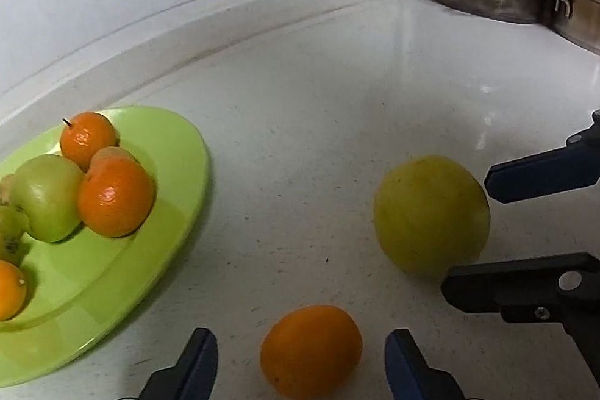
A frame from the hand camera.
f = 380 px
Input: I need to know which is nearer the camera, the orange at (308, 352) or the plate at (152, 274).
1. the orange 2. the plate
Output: 1. the orange
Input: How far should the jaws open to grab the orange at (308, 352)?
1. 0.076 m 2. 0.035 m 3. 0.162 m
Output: 2. 0.035 m
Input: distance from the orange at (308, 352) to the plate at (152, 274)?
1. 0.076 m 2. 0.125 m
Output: 1. 0.076 m
